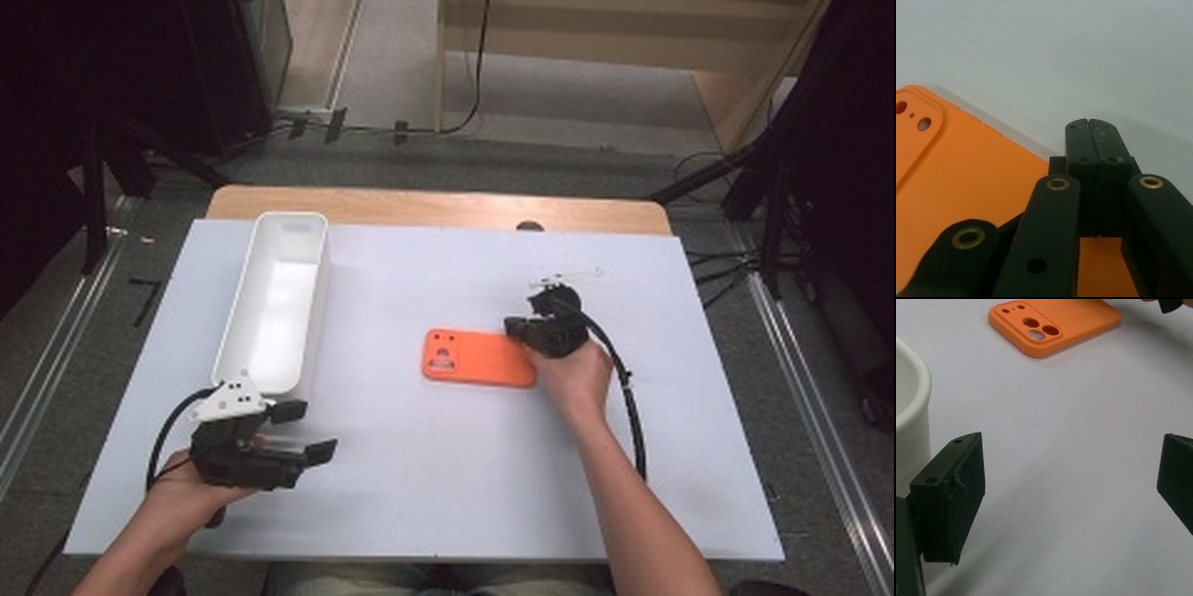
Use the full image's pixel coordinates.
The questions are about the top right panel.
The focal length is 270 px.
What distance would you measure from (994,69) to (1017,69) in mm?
14

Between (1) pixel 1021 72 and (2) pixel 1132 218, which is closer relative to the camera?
(2) pixel 1132 218

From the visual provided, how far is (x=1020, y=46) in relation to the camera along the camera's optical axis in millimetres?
149

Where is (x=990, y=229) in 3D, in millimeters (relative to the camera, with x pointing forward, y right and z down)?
(63, -12, 19)

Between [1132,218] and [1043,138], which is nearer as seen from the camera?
[1132,218]

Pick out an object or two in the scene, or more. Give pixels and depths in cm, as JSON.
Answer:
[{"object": "case", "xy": [929, 198], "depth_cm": 11.8}]

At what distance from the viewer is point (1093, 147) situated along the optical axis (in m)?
0.087

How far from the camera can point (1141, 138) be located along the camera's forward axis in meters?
0.108

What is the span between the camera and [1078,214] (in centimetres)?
6.6

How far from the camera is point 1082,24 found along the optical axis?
141mm

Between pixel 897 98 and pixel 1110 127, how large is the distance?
110 mm

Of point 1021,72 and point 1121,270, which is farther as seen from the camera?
point 1021,72

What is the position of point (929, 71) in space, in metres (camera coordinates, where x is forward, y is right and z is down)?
(0.164, -0.067, -0.046)

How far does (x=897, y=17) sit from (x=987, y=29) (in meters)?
0.078

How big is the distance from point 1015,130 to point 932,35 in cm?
9.7

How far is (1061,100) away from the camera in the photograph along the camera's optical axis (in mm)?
128

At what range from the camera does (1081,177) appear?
3.14 inches

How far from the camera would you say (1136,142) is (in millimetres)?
108
